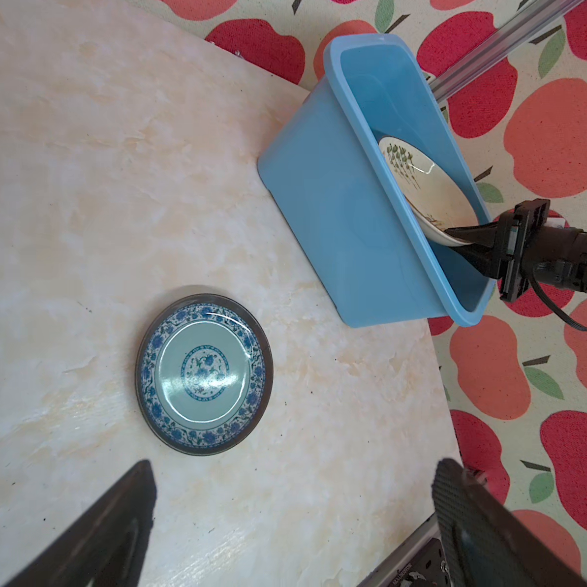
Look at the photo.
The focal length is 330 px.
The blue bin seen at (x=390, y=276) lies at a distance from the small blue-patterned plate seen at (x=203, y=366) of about 0.241 m.
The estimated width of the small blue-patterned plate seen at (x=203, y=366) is 0.146 m.
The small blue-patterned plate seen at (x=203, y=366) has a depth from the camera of 0.353 m.
